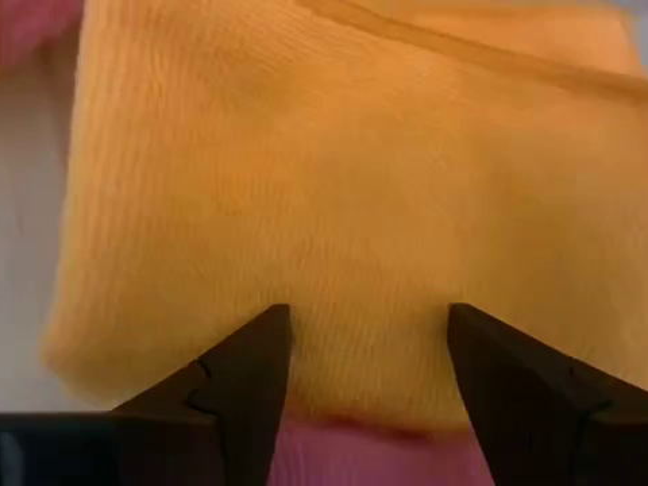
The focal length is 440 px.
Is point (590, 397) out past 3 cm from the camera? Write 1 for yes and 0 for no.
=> 1
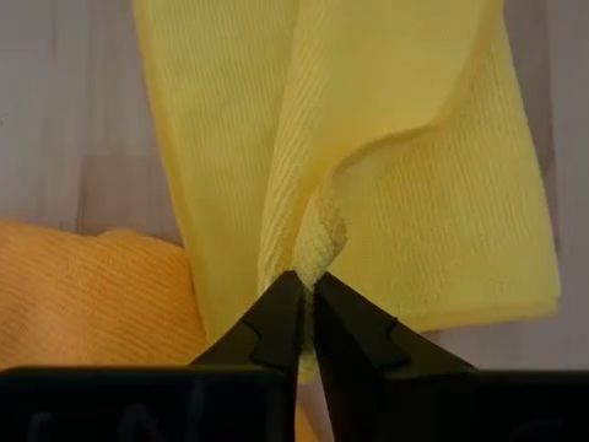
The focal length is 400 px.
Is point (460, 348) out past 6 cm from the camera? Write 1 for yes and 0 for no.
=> 1
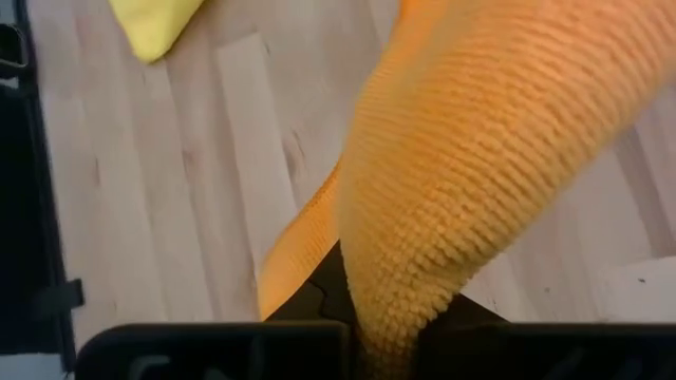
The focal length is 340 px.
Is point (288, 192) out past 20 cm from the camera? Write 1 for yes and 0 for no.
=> 1
